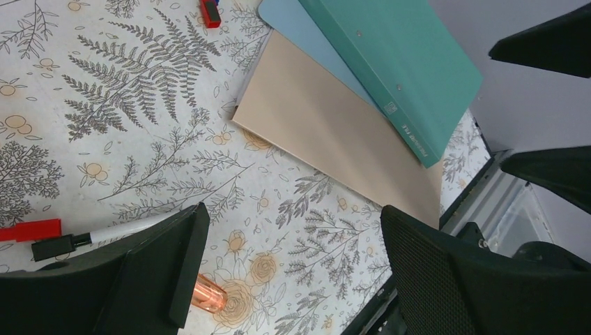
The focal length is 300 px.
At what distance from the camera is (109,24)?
26.1 centimetres

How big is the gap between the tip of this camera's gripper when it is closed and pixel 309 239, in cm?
18.4

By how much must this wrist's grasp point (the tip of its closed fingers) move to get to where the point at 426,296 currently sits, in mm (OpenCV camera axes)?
(44, 22, -53)

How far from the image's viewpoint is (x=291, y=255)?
312 millimetres

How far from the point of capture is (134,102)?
261 mm

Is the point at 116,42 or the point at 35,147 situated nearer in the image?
the point at 35,147

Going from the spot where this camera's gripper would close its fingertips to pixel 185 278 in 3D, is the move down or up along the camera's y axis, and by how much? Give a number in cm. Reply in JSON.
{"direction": "down", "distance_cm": 2.4}

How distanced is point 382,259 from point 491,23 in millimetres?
435

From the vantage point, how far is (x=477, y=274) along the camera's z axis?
0.227 feet

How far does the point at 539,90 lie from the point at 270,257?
530 millimetres

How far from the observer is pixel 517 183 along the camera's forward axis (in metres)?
0.557

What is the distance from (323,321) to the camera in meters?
0.317

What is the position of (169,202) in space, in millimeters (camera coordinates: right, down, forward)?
(-112, 28, 262)

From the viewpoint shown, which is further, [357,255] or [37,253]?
[357,255]

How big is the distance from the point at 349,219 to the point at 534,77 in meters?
0.422

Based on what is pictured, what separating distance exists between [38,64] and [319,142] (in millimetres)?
254

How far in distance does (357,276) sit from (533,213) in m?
0.440

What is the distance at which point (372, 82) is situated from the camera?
38.2cm

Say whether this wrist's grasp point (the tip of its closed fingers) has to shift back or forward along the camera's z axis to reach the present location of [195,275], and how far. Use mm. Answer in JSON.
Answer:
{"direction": "back", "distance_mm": 18}

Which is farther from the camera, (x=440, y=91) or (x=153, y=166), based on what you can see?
(x=440, y=91)

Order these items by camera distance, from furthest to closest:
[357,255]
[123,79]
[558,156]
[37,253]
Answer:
[357,255]
[123,79]
[37,253]
[558,156]

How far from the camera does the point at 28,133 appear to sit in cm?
22.2

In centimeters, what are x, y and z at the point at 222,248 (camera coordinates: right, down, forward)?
(-6.9, 7.2, 27.8)

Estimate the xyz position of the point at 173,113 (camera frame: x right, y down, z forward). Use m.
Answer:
(-0.114, -0.053, 0.275)

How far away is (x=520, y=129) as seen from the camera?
1.812 ft

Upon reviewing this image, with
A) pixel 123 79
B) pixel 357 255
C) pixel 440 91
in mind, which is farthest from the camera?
pixel 440 91
